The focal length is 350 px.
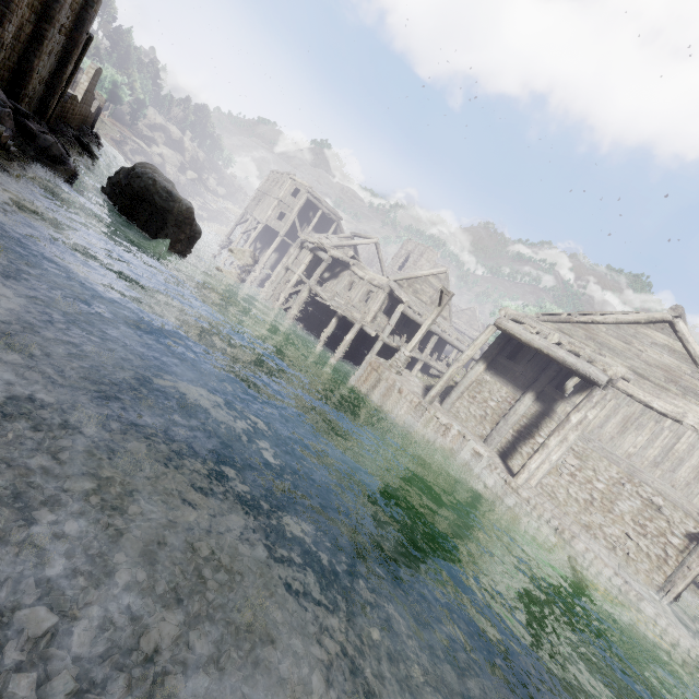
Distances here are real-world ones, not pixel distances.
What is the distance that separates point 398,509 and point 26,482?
7.21 m

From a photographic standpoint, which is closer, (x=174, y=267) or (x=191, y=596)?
(x=191, y=596)

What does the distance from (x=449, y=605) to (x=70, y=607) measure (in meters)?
6.03

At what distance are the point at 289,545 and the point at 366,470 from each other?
449 centimetres

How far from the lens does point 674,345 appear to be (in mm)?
12992

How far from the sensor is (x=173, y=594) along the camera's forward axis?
3.47 m

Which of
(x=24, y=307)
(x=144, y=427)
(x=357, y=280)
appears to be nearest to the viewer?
(x=144, y=427)

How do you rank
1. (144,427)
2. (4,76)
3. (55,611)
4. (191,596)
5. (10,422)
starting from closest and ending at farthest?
(55,611) → (191,596) → (10,422) → (144,427) → (4,76)

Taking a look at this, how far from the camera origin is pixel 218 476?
554 cm

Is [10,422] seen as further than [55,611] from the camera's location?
Yes

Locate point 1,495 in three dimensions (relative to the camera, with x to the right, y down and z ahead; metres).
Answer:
(-3.13, 1.31, 3.14)

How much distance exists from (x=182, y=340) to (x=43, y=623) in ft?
25.3

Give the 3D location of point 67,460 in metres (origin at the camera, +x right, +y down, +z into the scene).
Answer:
(-3.19, 1.25, 3.94)

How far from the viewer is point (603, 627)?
9.29 metres

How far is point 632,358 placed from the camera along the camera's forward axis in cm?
1374

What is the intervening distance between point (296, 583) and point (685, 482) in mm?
14404

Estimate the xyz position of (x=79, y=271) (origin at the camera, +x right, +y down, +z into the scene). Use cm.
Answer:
(-704, -203, 910)

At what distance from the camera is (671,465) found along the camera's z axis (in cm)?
1234

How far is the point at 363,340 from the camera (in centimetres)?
2420

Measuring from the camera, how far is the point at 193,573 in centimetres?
381

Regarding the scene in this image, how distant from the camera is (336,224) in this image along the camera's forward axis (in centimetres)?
3956

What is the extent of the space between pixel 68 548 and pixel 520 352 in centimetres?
1912

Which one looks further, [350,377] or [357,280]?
[357,280]
